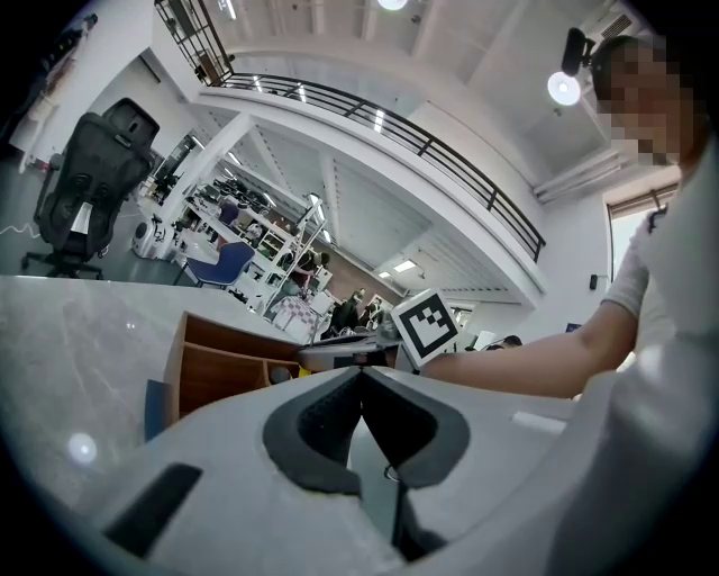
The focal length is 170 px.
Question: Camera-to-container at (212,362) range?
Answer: That's 0.13 m.

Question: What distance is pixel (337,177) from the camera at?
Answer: It's 2.85 m away.

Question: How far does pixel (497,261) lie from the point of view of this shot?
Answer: 1.87 m.

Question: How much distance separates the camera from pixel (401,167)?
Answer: Somewhere near 1.80 m.

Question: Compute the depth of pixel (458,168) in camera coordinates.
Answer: 2.10 m.

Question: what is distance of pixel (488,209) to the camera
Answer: Close to 2.11 m.

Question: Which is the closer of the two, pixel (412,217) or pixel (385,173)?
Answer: The closer one is pixel (385,173).

